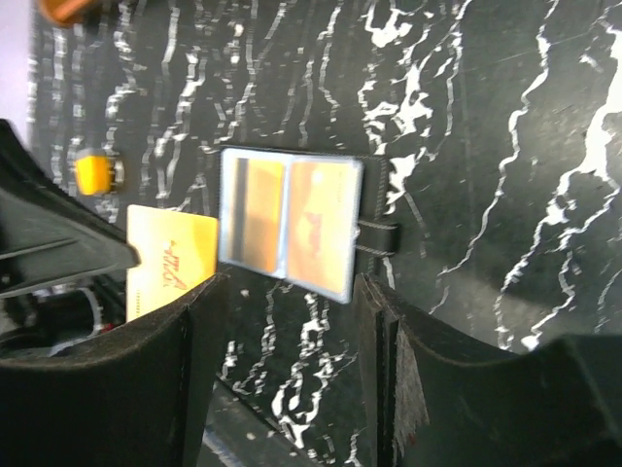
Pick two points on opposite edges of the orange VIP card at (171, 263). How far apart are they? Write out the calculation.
True size: about 4.9 cm
Edge pixels: (140, 263), (216, 264)
Apparent size = sqrt((216 - 140)^2 + (264 - 263)^2) = 76 px
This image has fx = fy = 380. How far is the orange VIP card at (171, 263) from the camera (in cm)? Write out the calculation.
Distance = focal length * true size / apparent size = 380 * 4.9 / 76 = 24.5 cm
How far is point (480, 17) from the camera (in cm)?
20.3
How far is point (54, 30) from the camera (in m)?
0.502
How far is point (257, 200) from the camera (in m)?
0.299
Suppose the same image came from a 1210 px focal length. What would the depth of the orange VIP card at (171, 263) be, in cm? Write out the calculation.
Distance = focal length * true size / apparent size = 1210 * 4.9 / 76 = 78.0 cm
